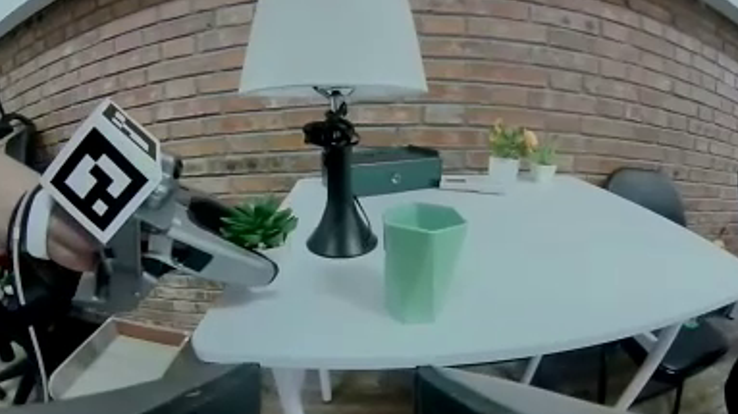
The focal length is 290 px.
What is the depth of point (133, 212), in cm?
18.7
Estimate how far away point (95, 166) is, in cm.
16.2
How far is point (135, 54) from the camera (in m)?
0.712
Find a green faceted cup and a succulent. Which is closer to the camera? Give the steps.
Green faceted cup: at (426, 235), depth ≈ 20.1 cm
Succulent: at (259, 226), depth ≈ 26.3 cm
Comparison: 20.1 < 26.3
Closer: green faceted cup
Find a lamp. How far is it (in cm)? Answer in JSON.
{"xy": [332, 24], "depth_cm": 22.6}
